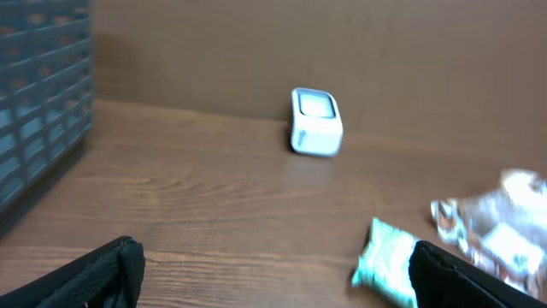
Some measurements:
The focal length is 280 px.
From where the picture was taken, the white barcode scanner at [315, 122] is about 49.4 centimeters away.
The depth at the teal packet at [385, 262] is 28.3 centimeters.
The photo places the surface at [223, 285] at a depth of 26.5 centimeters.
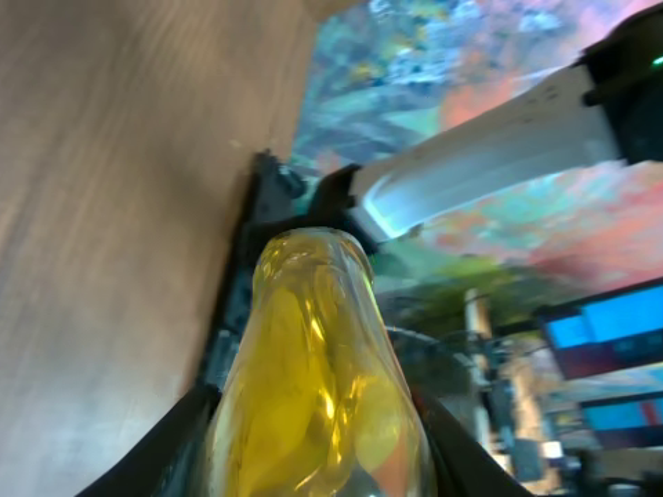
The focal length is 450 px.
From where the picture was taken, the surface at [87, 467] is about 31.0 centimeters away.
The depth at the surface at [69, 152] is 34.9 centimeters.
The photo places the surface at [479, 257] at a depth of 140.4 centimeters.
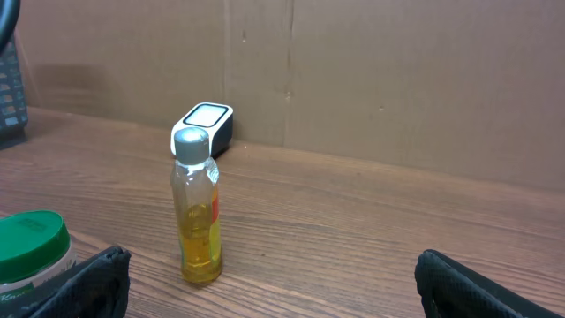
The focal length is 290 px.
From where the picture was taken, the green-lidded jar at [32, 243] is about 23.3 centimeters away.
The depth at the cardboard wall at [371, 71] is 55.0 centimeters.
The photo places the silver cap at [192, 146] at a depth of 25.4 centimeters.
